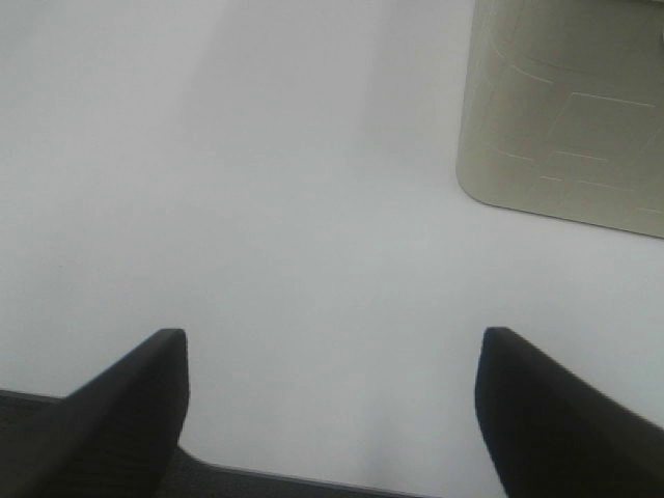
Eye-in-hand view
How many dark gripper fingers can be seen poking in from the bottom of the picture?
Two dark gripper fingers are visible.
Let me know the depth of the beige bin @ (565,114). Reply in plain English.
From the viewpoint of this photo, the beige bin @ (565,114) is 290 mm away.
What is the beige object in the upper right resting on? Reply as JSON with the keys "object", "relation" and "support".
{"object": "beige bin", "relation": "on", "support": "flat white surface"}
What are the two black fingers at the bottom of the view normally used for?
Gripping and picking things up
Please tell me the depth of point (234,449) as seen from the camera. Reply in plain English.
By my estimate, point (234,449) is 290 mm from the camera.
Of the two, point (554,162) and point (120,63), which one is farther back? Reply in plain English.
From the camera's viewpoint, the farther of point (554,162) and point (120,63) is point (120,63).
